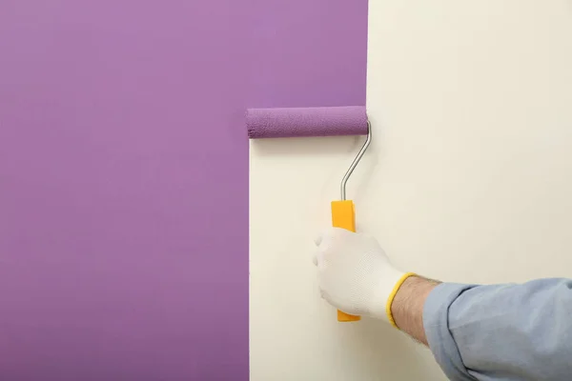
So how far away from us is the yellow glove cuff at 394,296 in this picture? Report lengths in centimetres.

66.4 centimetres

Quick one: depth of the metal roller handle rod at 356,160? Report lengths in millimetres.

724 millimetres

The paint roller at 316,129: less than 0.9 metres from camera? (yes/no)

yes

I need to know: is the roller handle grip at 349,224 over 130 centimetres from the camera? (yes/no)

no

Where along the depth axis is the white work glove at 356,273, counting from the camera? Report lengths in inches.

27.8 inches

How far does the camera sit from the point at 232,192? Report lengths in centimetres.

74.3 centimetres

